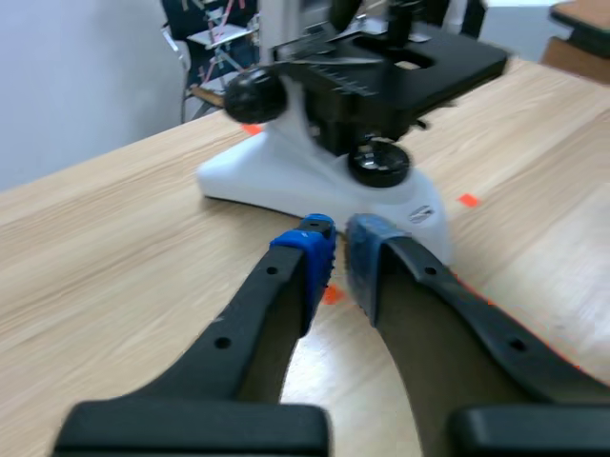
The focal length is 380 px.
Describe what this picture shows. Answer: A gripper with blue-tipped fingers reaches over a light wooden table towards a white and black microscope, with small orange-red marks on the table around it.
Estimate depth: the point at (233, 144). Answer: approximately 540 millimeters
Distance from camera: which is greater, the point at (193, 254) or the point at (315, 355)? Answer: the point at (193, 254)
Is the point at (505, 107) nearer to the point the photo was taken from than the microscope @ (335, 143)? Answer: no
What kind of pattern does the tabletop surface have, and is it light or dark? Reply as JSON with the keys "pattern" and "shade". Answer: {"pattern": "wood grain", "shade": "light"}
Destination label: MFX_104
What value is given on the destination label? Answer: MFX_104
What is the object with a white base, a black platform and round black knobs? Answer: It is a microscope.
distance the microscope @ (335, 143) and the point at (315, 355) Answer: approximately 200 millimeters
